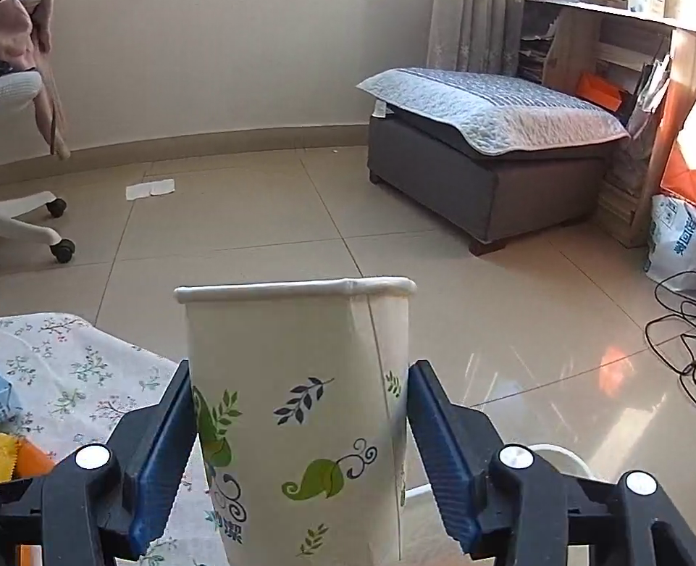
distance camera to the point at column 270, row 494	9.0 centimeters
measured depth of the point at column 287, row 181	144.2 centimeters
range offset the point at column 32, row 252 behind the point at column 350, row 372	92.0 centimeters
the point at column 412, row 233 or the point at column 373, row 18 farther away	The point at column 373, row 18
